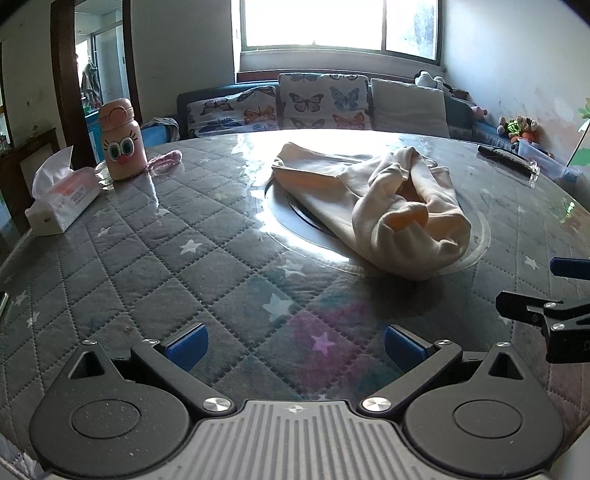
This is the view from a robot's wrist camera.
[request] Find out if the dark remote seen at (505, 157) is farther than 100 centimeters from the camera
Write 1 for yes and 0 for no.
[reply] 0
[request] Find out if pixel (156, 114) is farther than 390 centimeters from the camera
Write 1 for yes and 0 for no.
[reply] 0
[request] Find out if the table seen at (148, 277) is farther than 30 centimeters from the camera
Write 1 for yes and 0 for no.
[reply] 0
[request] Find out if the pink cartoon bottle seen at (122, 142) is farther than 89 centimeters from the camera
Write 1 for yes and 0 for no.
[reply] 0
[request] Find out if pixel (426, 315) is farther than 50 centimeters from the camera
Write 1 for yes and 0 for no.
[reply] 0
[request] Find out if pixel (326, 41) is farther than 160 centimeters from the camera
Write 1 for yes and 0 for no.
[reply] 1
